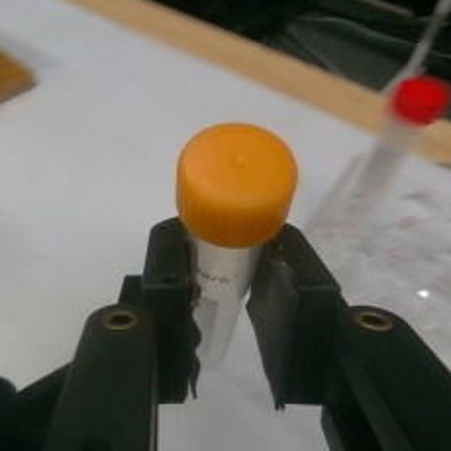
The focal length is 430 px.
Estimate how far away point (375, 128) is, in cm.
39.4
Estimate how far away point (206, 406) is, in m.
0.217
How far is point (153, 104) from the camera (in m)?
0.370
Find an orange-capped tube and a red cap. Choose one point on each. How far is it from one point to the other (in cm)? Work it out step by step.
Orange-capped tube: pixel (236, 165), depth ≈ 6.1 cm
Red cap: pixel (420, 100), depth ≈ 17.3 cm
Offset across the image ≈ 10.0 cm
Depth offset = 17.3 - 6.1 = 11.2 cm
Distance = sqrt(offset across the image^2 + depth offset^2) = sqrt(10.0^2 + 11.2^2) = 15.0 cm
